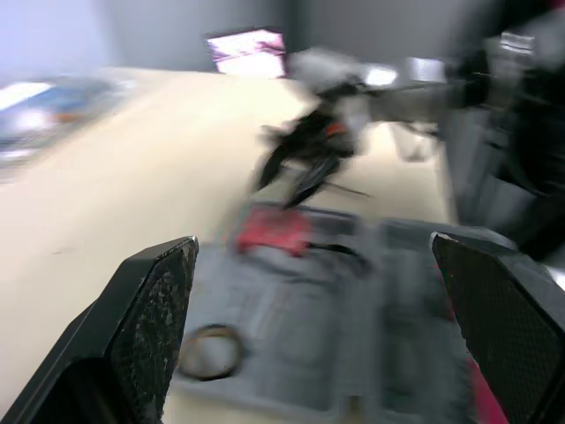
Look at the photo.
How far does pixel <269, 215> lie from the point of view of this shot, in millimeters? 347 millimeters
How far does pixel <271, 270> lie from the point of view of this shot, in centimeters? 29.2 centimeters
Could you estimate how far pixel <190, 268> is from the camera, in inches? 3.9 inches
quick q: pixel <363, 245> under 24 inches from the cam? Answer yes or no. Yes
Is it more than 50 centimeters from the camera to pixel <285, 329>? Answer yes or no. No
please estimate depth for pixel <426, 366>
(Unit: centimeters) 21.6 centimeters
